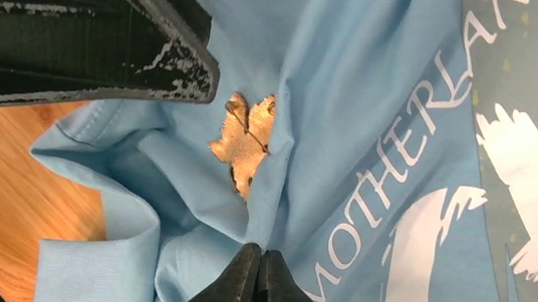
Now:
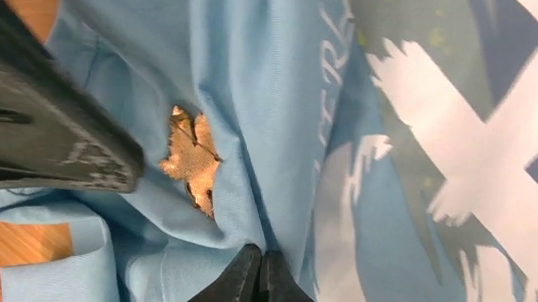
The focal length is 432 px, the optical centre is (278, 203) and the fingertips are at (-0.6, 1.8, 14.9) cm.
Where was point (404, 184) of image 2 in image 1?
[490, 235]
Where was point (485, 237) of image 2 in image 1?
out of view
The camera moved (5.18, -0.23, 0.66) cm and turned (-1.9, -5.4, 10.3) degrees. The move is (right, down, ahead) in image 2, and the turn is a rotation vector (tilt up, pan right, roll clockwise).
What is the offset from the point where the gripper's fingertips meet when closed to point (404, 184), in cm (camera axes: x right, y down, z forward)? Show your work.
Match in image 1: (490, 235)
Lens distortion: small
Corrected for the turn = (490, 235) rotated by (1.9, 5.4, -10.3) degrees = (544, 178)
Disparity in x = 544 - 404 = 140 px
Pixels from centre = 544 - 278 = 266 px
Depth = (focal length * move right - pixels from centre * move ahead) / disparity = (432 * 5.18 - 266 * 0.66) / 140 = (2237.76 - 175.56) / 140 = 2062.2 / 140 = 14.7 cm
Right of the camera = (x - centre x) * depth / focal length = (404 - 278) * 14.7 / 432 = 4.3 cm
Down from the camera = (y - centre y) * depth / focal length = (184 - 203) * 14.7 / 432 = -0.6 cm
From the fingertips = (right, down, depth) - fingertips = (4.3, -0.6, 14.7) - (-0.6, 1.8, 14.9) = (4.9, -2.4, -0.2) cm
Would closing now pinch that exact spot? no
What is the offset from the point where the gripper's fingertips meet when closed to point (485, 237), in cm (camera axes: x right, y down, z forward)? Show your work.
Match in image 1: out of view, so can't triangulate
Estimated depth ~ 13.6 cm
Right of the camera = (x - centre x) * depth / focal length = (485 - 278) * 13.6 / 432 = 6.5 cm
Down from the camera = (y - centre y) * depth / focal length = (237 - 203) * 13.6 / 432 = 1.1 cm
From the fingertips = (right, down, depth) - fingertips = (6.5, 1.1, 13.6) - (-0.6, 1.8, 14.9) = (7.1, -0.7, -1.3) cm
Would closing now pinch that exact spot? no
